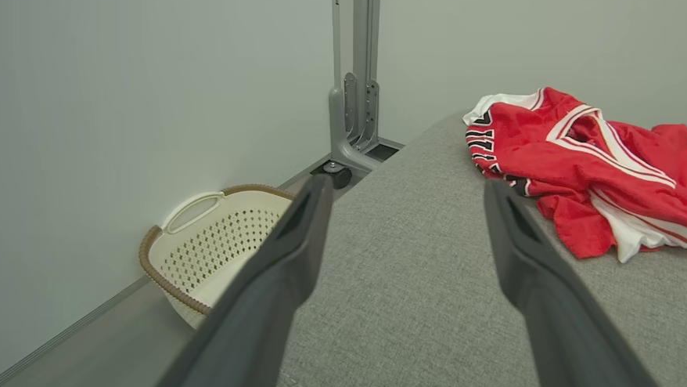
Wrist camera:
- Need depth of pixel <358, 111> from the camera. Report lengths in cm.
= 97
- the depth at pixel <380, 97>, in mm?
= 921
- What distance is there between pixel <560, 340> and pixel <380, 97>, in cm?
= 90
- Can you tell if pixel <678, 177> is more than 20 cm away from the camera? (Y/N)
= Y
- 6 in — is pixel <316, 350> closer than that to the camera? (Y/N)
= N
